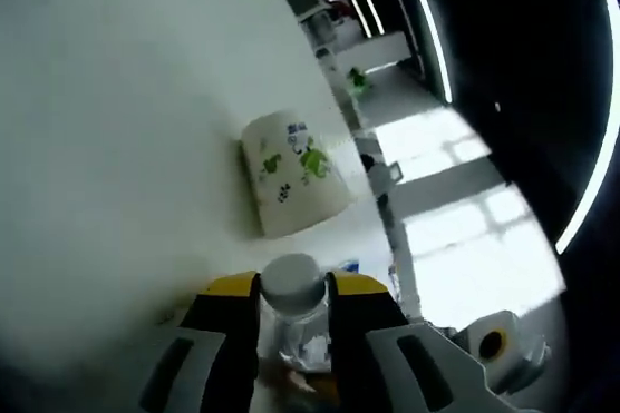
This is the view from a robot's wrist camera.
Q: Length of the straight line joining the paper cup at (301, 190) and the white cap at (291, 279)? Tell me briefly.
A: About 59 mm apart.
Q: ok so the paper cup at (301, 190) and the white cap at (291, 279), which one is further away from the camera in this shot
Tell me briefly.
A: The paper cup, I'd say.
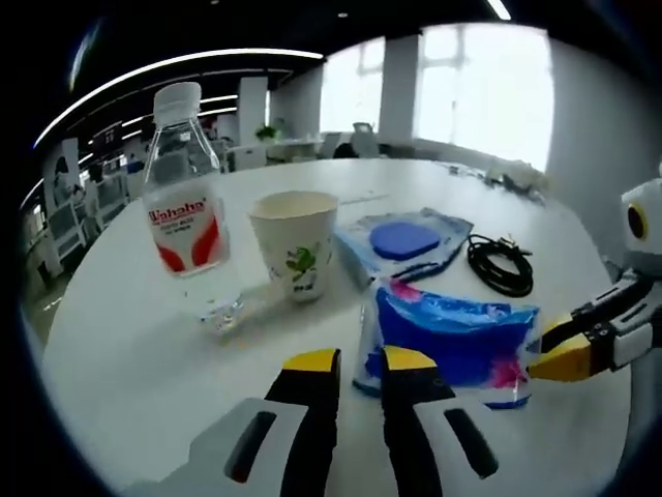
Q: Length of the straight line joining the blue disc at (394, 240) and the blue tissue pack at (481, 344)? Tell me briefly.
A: About 165 mm apart.
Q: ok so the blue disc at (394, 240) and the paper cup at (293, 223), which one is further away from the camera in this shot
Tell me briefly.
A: The blue disc, I'd say.
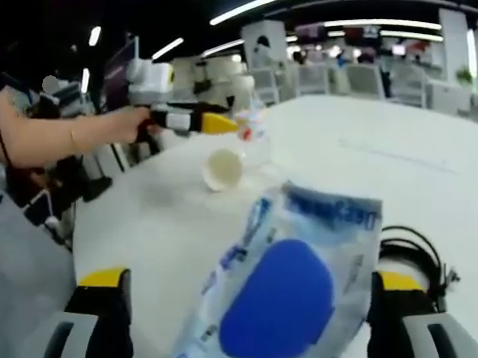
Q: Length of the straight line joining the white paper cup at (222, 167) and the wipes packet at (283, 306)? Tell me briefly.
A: About 253 mm apart.
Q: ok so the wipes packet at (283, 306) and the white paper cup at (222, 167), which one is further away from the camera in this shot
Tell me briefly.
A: The white paper cup, I'd say.
